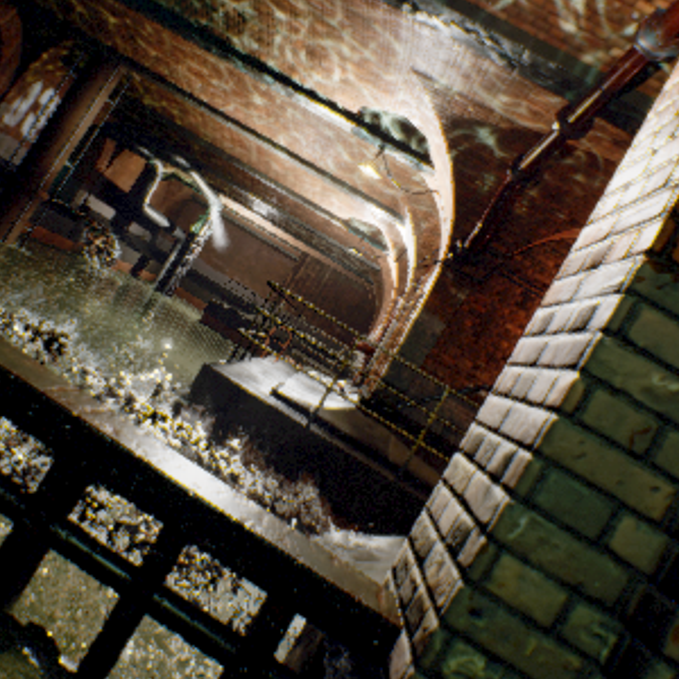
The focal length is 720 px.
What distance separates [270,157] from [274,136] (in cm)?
390

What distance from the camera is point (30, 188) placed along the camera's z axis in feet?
60.9

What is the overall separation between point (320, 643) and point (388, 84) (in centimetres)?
961

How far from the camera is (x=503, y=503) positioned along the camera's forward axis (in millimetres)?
1521

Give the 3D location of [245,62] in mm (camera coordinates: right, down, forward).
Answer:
(-1595, -4687, 11578)

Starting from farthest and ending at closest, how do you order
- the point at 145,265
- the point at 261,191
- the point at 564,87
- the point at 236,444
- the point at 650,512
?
the point at 145,265 > the point at 261,191 > the point at 236,444 > the point at 564,87 > the point at 650,512

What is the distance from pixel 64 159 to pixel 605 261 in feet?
64.7

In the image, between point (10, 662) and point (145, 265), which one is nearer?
point (10, 662)

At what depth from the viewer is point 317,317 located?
3646 cm

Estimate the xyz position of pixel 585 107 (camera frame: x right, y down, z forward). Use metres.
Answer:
(2.30, -2.23, 6.81)

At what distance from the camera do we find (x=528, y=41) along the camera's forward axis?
659cm

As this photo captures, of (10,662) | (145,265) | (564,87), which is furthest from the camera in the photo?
(145,265)

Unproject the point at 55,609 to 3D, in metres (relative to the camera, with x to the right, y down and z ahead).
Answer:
(-0.84, 0.77, 2.17)

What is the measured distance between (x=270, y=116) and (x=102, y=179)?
61.9 feet

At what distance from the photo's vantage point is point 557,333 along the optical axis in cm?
181

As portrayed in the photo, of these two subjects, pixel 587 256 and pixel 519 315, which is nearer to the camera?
pixel 587 256

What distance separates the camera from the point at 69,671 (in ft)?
5.62

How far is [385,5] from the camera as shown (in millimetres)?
7796

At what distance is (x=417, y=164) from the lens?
38.6 feet

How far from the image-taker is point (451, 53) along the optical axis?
8.32m

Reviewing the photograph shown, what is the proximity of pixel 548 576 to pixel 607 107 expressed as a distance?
636 cm

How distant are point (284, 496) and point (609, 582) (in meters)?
7.92

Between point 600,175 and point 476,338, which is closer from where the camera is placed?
point 600,175
